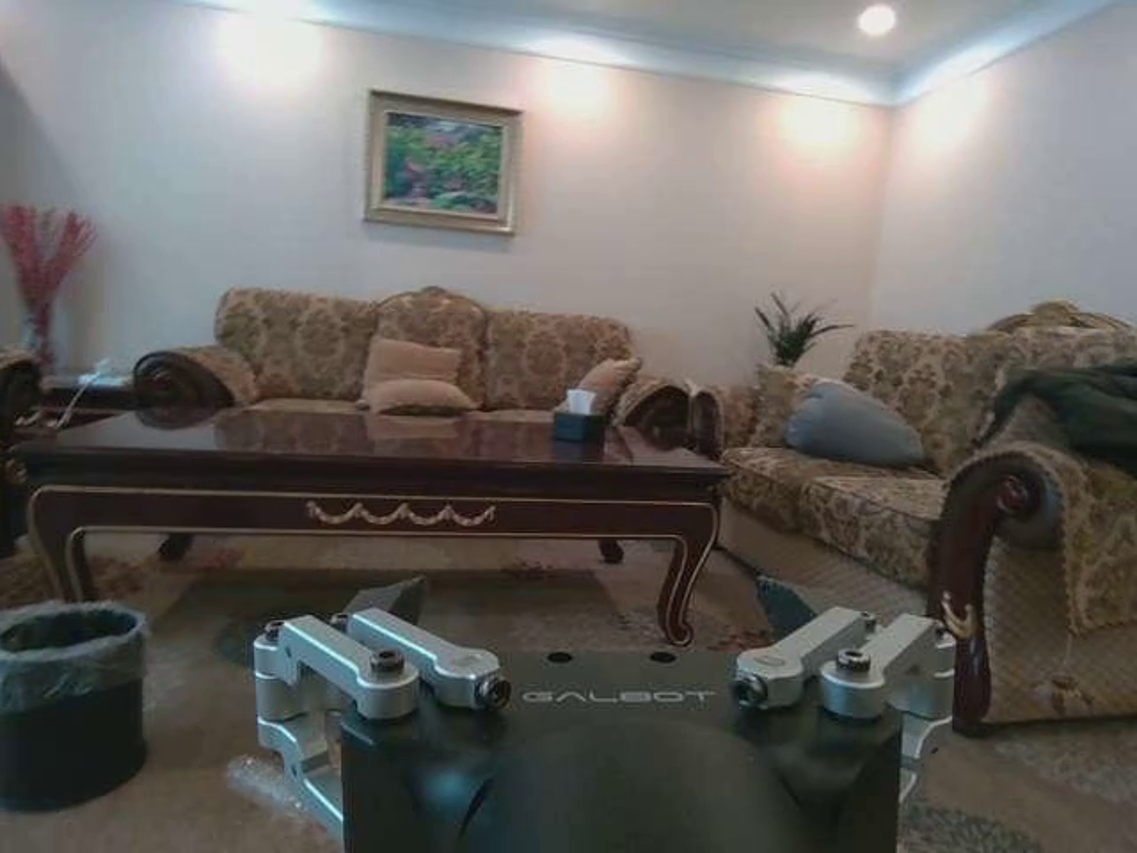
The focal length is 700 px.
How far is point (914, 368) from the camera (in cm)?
263.2
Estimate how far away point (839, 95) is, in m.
4.04
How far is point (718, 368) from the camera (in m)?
4.12
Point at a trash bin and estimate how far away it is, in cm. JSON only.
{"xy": [70, 702], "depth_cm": 112.4}
